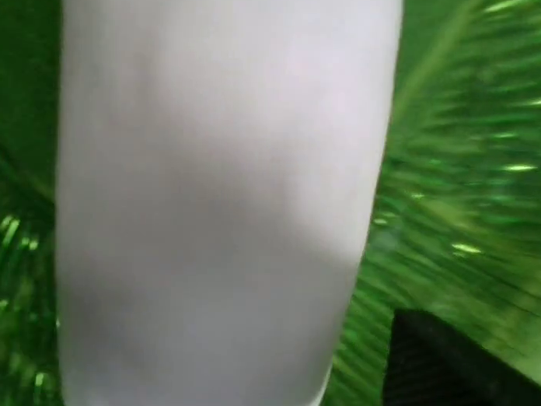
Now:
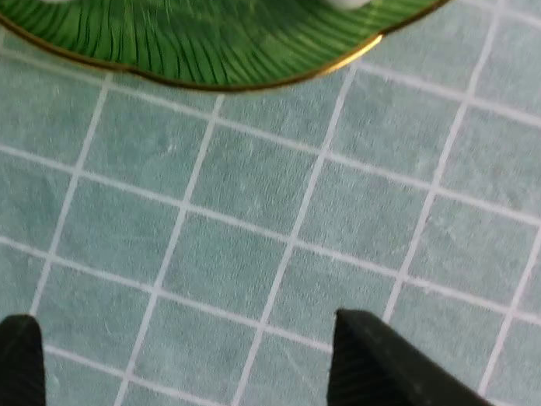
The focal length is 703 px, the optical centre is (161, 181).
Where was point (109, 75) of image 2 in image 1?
out of view
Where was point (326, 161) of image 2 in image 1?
out of view
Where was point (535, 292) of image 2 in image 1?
out of view
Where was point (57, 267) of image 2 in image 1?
out of view
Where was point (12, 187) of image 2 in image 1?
out of view
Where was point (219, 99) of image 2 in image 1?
out of view
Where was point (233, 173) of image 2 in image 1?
out of view
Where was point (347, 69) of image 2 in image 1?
out of view
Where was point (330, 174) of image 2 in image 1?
out of view
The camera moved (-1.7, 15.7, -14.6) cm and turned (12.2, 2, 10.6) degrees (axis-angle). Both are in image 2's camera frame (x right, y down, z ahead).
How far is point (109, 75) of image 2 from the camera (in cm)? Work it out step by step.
Same point in image 1: out of view, so can't triangulate
Estimated depth ~ 30.1 cm
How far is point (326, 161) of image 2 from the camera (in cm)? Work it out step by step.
Same point in image 1: out of view, so can't triangulate
Estimated depth ~ 29.8 cm
